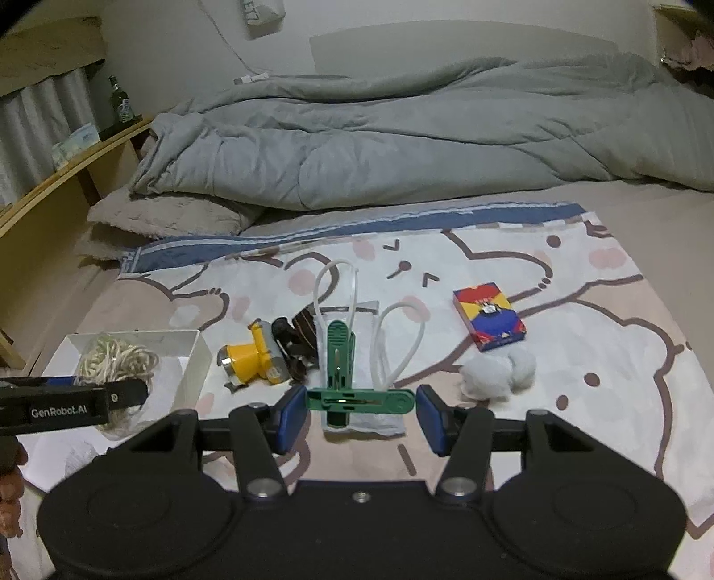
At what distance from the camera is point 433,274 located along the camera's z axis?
446mm

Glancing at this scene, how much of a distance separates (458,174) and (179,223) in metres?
0.583

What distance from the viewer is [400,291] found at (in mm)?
439

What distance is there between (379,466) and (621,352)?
29.4 centimetres

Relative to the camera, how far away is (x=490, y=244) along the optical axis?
463 mm

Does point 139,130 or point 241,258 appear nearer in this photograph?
point 241,258

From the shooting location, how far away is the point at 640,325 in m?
0.306

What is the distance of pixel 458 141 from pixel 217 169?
505 mm

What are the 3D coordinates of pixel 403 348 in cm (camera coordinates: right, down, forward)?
(4.4, 4.3, 37.7)

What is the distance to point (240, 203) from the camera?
0.687 meters

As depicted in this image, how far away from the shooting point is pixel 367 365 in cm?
32.6

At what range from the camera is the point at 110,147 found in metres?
0.679

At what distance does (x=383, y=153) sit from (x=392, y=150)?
0.81 inches

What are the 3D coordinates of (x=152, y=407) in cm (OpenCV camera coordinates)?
(-28.1, 12.8, 36.3)

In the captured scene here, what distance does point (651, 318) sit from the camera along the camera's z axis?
0.997ft

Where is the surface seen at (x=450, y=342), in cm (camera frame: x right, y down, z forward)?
(9.8, 3.6, 37.2)

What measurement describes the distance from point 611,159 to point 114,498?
88.4cm

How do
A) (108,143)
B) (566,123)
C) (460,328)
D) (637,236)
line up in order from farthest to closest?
(108,143) → (566,123) → (637,236) → (460,328)

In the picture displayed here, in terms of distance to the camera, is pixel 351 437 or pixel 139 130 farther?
pixel 139 130

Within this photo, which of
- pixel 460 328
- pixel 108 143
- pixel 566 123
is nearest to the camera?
pixel 460 328

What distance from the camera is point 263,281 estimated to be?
0.505 meters

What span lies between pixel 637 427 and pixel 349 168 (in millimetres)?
643
